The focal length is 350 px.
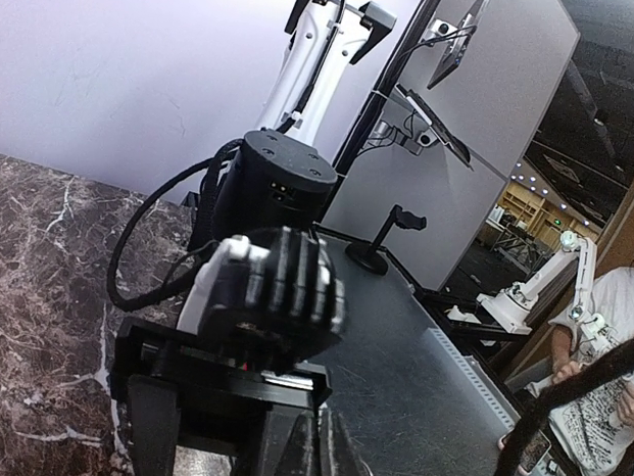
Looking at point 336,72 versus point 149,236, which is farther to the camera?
point 149,236

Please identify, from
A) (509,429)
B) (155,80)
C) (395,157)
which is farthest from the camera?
(395,157)

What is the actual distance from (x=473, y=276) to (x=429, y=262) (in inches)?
131.87

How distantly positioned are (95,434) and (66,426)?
0.080 feet

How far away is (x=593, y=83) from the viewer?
271.9cm

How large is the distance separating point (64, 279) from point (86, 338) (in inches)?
3.59

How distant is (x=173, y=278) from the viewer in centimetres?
43.4

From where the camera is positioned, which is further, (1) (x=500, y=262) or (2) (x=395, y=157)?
(1) (x=500, y=262)

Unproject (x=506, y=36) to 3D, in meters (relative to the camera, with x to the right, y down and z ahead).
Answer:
(0.656, -0.695, 0.948)

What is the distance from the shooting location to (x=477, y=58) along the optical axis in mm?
954

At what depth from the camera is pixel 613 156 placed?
3437 millimetres

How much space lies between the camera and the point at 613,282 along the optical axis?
2.632ft

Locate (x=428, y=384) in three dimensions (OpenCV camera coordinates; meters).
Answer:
(0.171, 0.224, 0.487)

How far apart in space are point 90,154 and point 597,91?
441.1 cm

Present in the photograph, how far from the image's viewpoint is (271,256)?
8.4cm

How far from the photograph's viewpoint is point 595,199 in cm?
411.4

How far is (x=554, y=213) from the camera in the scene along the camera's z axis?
4.145 meters

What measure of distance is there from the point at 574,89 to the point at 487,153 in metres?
3.295

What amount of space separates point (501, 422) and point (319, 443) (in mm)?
565

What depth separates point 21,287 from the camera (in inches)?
10.85

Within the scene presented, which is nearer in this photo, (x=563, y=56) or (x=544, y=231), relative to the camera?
(x=563, y=56)

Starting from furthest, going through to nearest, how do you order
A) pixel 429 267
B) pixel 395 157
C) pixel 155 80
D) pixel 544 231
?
1. pixel 544 231
2. pixel 429 267
3. pixel 395 157
4. pixel 155 80

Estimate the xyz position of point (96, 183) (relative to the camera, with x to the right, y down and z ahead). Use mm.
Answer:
(-394, -99, 537)
